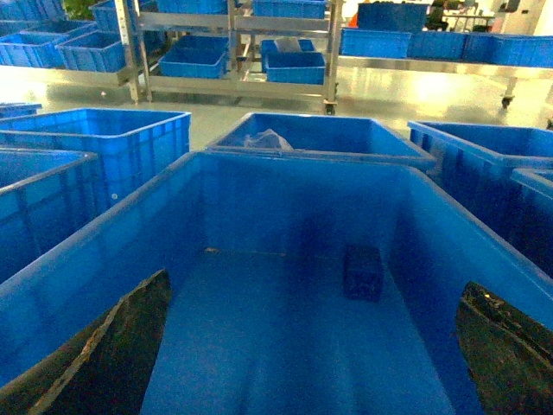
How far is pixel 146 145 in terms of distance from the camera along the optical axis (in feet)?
2.267

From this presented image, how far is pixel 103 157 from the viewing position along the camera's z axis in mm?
588

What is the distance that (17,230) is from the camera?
13.74 inches

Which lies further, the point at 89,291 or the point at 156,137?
the point at 156,137

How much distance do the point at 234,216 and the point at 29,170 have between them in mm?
293

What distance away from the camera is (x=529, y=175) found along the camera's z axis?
0.454m

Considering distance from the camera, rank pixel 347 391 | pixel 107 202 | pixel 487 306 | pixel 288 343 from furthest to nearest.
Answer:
pixel 107 202, pixel 288 343, pixel 347 391, pixel 487 306

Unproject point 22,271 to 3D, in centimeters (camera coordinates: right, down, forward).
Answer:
(-14.8, 3.2, 19.8)

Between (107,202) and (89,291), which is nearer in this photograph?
(89,291)

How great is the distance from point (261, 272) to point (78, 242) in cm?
29.1

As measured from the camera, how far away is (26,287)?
0.190m

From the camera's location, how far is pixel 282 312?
0.427 m

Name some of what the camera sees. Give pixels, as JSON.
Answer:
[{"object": "large blue bin", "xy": [294, 208]}]

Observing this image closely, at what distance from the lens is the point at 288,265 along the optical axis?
51.5cm

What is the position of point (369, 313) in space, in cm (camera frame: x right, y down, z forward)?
(10.3, 11.8, 42.2)

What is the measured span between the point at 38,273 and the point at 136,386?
0.158 m

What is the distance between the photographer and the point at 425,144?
2.689 feet

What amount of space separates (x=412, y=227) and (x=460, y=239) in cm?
11.6
